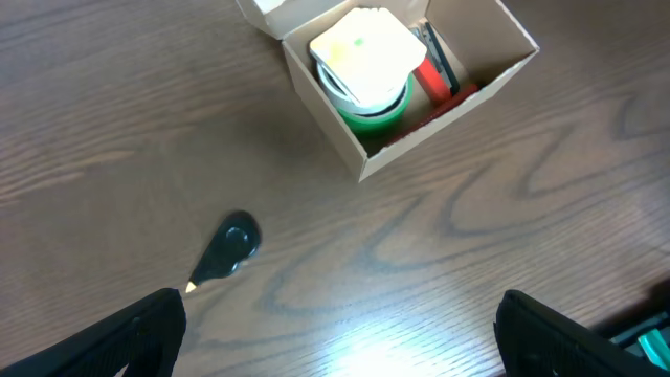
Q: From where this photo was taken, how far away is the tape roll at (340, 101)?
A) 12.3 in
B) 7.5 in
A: A
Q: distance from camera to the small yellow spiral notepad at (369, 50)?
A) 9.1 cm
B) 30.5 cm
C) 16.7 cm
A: B
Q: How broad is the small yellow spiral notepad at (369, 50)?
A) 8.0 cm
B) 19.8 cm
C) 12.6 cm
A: A
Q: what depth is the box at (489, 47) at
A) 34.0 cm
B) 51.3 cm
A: A
